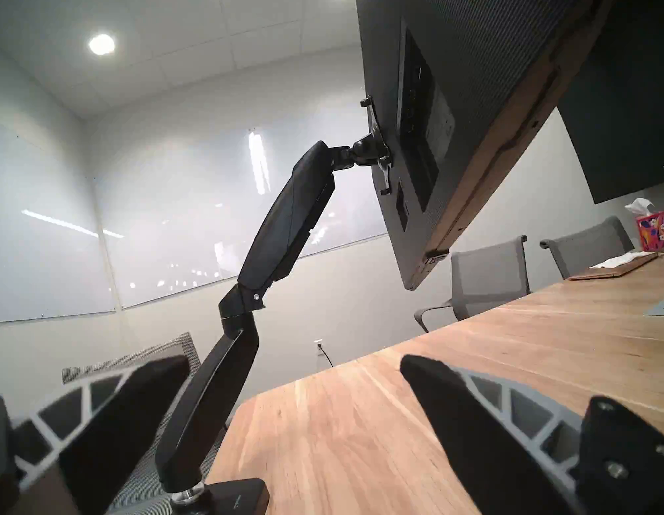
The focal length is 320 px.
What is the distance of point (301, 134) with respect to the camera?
9.165 ft

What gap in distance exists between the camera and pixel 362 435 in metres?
0.44

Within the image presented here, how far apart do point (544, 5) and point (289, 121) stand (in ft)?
9.65

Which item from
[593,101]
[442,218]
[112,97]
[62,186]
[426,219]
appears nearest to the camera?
[442,218]

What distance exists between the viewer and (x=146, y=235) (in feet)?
8.29

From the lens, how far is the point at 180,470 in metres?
0.29

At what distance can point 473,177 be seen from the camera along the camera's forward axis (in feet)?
0.72

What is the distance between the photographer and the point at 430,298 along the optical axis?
280.4 cm

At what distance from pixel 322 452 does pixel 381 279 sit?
7.832 feet

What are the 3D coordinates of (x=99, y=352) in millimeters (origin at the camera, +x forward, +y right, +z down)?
(1947, -1603, 651)

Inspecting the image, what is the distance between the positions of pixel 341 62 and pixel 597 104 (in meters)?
2.30

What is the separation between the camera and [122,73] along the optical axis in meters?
2.26

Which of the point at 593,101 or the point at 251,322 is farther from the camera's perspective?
the point at 593,101

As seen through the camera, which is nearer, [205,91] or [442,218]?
[442,218]

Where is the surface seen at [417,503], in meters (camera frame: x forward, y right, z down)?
(0.271, 0.084, 0.227)

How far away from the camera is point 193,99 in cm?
270.6

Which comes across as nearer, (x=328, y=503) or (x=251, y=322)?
(x=328, y=503)

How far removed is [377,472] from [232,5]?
9.117 ft

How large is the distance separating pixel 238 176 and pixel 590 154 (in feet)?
7.79

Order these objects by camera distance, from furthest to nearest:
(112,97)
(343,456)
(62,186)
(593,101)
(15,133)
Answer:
1. (112,97)
2. (62,186)
3. (15,133)
4. (593,101)
5. (343,456)

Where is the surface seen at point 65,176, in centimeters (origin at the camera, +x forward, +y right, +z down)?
(212.0, -202.8, -65.2)

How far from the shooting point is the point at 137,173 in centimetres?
257.5

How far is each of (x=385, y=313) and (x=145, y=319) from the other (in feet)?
6.64
